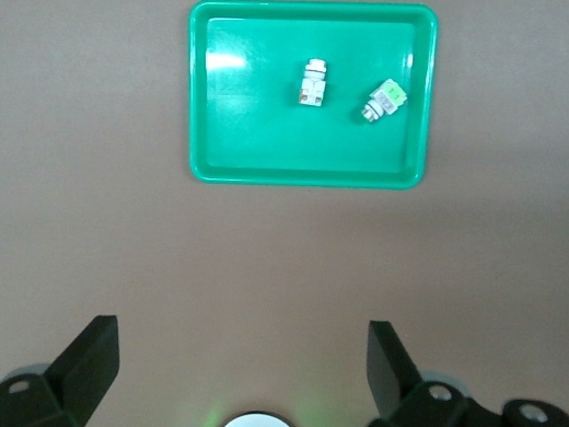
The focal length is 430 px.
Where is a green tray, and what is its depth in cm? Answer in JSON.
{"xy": [253, 136], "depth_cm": 62.9}
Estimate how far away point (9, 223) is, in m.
0.666
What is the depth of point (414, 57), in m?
0.597
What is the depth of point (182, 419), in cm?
73.4
